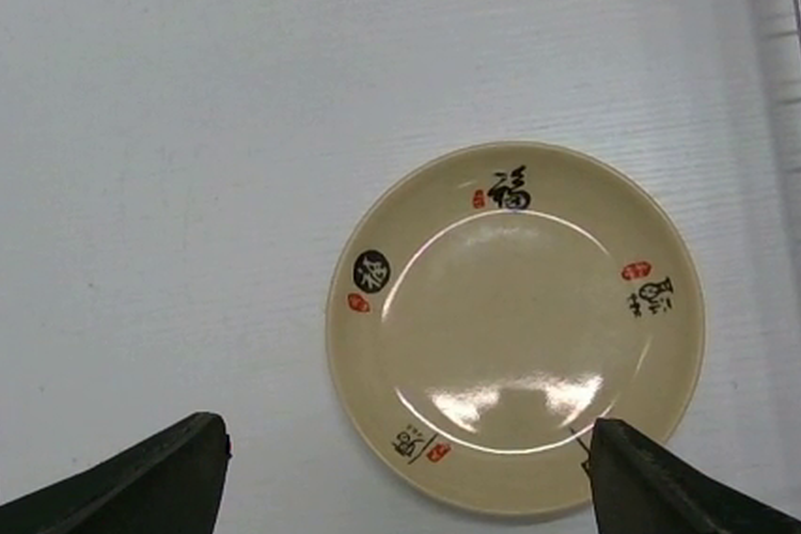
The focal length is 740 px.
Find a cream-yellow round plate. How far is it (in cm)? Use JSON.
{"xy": [516, 298], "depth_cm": 31.1}
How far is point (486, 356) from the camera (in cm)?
31.0
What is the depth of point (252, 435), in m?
0.322
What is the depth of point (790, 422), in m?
0.297
